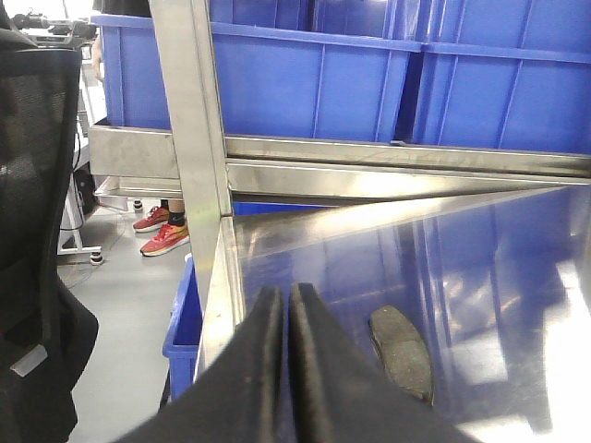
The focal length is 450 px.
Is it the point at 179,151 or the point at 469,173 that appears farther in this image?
the point at 469,173

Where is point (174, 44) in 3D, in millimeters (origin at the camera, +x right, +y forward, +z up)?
(-135, 558, 190)

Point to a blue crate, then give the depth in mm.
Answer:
(183, 323), 889 mm

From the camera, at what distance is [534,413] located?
11.57 inches

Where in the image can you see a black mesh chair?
(37, 185)

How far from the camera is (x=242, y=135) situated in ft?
2.197

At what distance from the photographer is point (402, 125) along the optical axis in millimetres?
778

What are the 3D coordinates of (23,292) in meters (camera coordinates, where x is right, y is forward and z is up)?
(-0.444, 0.779, -0.154)

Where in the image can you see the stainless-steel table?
[499,268]

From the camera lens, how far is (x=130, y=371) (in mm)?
1530

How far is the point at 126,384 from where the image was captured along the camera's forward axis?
1.480 metres

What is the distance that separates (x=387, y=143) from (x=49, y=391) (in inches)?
25.97

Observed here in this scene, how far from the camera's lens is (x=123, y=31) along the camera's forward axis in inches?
25.08

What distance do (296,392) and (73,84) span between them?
77.3cm

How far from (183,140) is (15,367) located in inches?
16.82

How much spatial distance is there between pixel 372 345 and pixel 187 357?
53.6cm

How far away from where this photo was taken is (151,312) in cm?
183.1

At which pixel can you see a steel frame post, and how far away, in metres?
(199, 138), 0.599 metres

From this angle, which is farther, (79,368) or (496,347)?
(79,368)

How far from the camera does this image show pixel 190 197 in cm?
62.4

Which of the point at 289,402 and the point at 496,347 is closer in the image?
the point at 289,402
